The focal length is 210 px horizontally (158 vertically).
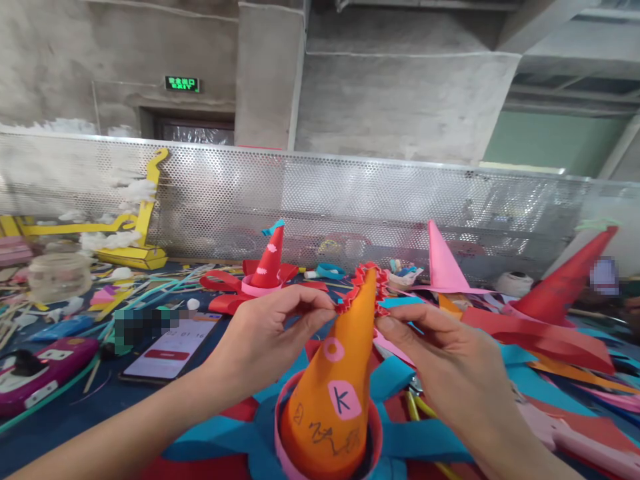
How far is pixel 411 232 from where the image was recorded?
2.345 ft

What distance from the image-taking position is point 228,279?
1.762 ft

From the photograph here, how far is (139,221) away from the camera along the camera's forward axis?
599mm

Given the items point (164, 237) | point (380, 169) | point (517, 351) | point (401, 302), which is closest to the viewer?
point (517, 351)

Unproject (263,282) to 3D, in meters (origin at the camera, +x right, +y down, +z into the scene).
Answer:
(-0.144, 0.142, 0.526)

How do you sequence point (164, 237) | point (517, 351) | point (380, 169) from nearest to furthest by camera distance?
1. point (517, 351)
2. point (380, 169)
3. point (164, 237)

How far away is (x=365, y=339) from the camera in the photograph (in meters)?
0.183

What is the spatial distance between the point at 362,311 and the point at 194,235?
840 mm

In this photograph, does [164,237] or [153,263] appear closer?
[153,263]

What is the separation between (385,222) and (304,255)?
1.082ft

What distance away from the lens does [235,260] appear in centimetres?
71.3

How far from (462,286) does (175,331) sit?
693 mm

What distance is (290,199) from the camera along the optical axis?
67.6 cm

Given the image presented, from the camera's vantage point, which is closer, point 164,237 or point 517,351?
point 517,351

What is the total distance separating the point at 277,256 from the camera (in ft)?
1.613

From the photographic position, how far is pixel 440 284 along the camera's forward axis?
61.0 centimetres

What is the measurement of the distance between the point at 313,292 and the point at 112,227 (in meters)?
0.808

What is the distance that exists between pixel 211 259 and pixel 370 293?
0.674 m

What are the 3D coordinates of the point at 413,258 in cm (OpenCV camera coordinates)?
(32.9, 8.8, 77.7)

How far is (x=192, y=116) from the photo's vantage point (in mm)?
1776

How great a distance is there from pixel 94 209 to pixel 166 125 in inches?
81.39

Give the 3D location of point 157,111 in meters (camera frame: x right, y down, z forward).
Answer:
(-1.424, -1.489, 1.708)
